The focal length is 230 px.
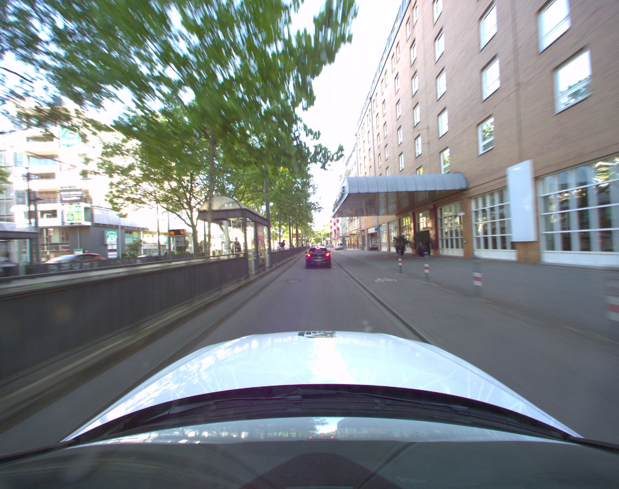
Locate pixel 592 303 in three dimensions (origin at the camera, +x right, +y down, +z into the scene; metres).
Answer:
(5.58, 1.19, 4.63)

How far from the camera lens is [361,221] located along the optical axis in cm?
4542

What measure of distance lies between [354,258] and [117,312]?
69.2 feet

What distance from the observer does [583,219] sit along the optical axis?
8.59 meters

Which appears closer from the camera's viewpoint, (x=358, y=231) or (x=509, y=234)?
(x=509, y=234)

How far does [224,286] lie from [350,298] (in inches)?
141

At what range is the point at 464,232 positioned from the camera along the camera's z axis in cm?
1489

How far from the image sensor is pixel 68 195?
38.2 meters

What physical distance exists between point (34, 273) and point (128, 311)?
58.4ft

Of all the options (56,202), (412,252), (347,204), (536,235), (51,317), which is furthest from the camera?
(56,202)

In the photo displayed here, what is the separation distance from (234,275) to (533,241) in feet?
41.0

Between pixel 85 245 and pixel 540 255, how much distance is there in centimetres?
5768

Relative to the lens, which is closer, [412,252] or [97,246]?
[412,252]

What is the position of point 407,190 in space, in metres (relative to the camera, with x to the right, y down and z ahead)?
(5.75, -3.20, 14.19)

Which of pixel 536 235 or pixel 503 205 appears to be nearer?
pixel 536 235

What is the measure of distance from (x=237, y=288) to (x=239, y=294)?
172 millimetres

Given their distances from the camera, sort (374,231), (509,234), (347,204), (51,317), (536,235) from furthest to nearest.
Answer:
(374,231), (347,204), (509,234), (536,235), (51,317)

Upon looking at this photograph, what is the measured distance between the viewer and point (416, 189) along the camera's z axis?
14.2 meters

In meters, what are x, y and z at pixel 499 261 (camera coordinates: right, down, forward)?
(9.77, 0.95, 12.18)

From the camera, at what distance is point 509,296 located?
5603 millimetres

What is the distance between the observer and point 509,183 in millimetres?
11083

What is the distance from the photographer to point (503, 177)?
458 inches

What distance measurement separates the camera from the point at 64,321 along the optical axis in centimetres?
235
